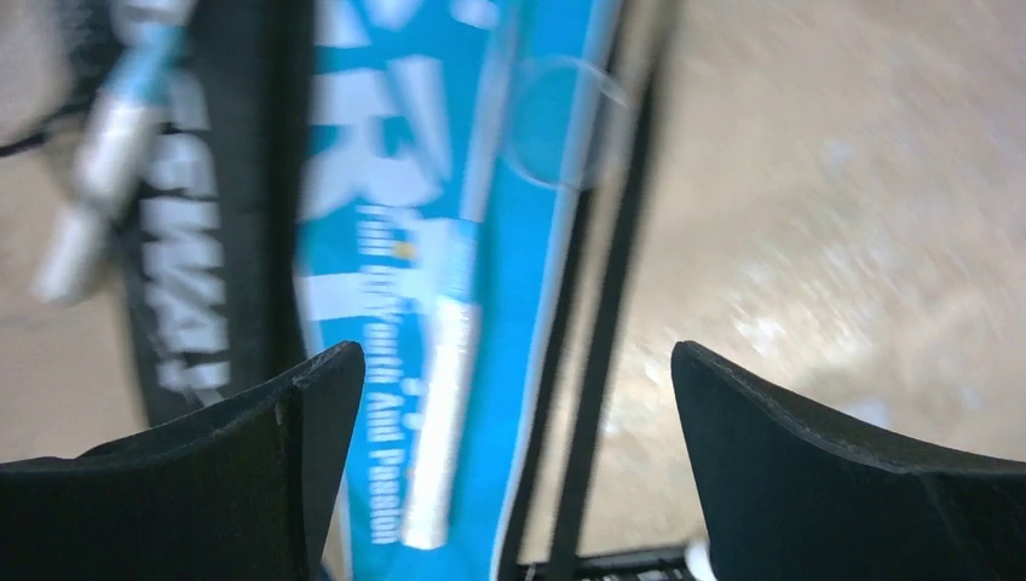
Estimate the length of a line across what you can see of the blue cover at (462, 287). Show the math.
Physical span ~ 16.1 cm
Endpoints: (298, 273), (555, 296)
Span in the image = sqrt((555 - 298)**2 + (296 - 273)**2) = 258 px
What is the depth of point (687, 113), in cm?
27.5
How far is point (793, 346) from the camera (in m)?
0.288
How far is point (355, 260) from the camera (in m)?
0.319
